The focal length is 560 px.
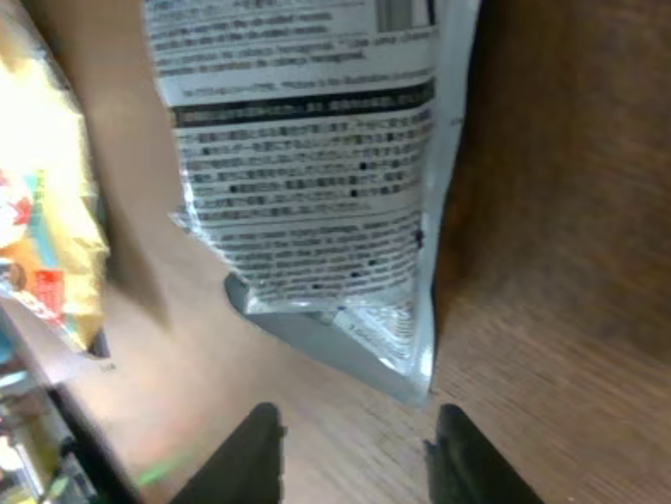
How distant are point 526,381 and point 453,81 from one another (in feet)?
0.200

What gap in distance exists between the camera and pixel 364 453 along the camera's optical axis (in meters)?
0.173

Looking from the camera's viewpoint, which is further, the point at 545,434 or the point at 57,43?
the point at 57,43

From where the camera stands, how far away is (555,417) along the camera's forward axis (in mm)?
108

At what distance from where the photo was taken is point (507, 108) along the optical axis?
3.58 inches

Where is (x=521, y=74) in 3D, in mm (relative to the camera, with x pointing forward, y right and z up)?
(87, 30, 29)

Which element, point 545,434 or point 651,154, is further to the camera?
point 545,434

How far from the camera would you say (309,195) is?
0.097 m

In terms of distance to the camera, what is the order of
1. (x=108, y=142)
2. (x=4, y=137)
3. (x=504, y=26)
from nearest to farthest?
1. (x=504, y=26)
2. (x=108, y=142)
3. (x=4, y=137)

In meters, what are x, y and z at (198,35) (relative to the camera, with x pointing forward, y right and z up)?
(0.091, -0.022, 0.036)

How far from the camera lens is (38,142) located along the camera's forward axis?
27.5cm

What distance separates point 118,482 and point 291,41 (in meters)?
0.587

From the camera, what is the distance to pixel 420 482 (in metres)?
0.154

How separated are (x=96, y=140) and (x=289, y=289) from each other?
0.643 feet

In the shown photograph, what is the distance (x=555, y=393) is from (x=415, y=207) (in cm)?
4.5

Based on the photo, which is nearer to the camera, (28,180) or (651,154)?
(651,154)

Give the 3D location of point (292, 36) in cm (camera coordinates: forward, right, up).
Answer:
(8.6, -0.7, 3.4)

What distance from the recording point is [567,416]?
4.16 inches

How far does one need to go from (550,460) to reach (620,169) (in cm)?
6.4

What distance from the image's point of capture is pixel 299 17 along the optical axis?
85 mm

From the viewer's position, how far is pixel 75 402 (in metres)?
0.629

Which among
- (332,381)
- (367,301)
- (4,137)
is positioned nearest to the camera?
(367,301)

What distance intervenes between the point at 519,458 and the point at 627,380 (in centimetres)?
3.7
